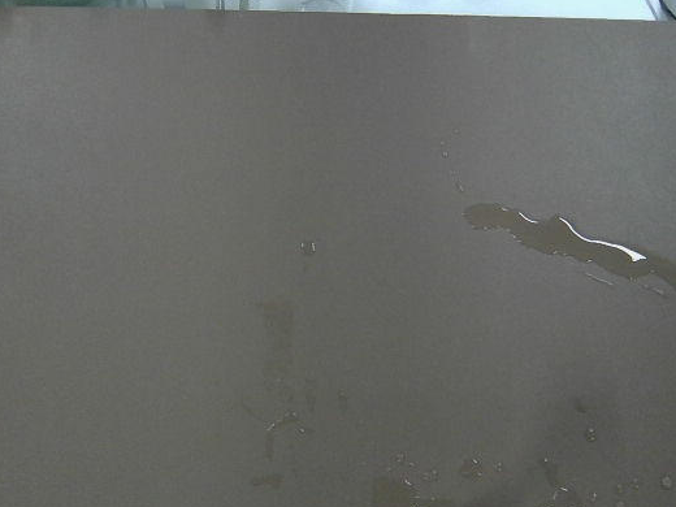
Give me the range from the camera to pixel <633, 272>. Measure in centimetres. About 46.1 centimetres.
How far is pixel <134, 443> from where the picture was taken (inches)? About 15.9 inches.
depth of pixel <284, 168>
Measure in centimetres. About 46.7 centimetres.
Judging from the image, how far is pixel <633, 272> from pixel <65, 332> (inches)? About 16.5 inches.
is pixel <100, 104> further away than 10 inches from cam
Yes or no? Yes.
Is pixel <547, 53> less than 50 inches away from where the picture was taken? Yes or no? Yes.
